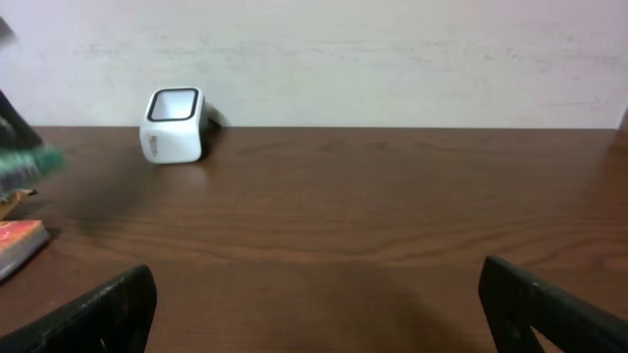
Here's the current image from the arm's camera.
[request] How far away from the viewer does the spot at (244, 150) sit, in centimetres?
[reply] Maybe 52.9 cm.
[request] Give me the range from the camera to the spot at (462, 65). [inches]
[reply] The camera is 21.2 in from the spot at (462, 65).
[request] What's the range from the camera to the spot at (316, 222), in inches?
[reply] It's 14.6 in away.
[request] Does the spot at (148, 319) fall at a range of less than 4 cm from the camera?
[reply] no
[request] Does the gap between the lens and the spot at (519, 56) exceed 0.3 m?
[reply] yes
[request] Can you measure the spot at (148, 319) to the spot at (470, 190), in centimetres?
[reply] 42.3 cm
